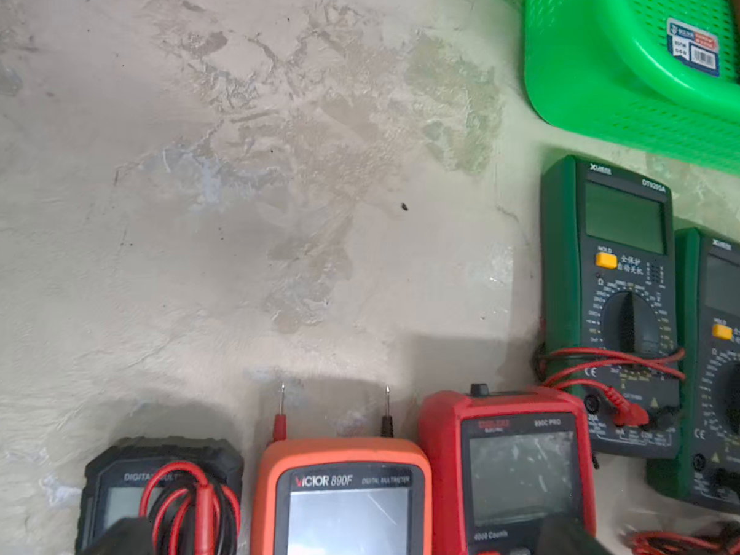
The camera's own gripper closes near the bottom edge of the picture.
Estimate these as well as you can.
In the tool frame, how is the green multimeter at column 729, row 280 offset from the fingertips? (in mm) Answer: right by 257 mm, then down by 24 mm, then forward by 195 mm
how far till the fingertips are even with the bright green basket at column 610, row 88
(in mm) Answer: 188 mm
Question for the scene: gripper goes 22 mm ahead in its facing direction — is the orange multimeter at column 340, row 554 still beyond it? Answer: yep
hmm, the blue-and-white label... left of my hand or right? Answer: right
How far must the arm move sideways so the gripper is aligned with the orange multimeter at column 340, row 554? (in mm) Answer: left by 5 mm
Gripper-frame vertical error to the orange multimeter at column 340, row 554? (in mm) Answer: down by 81 mm
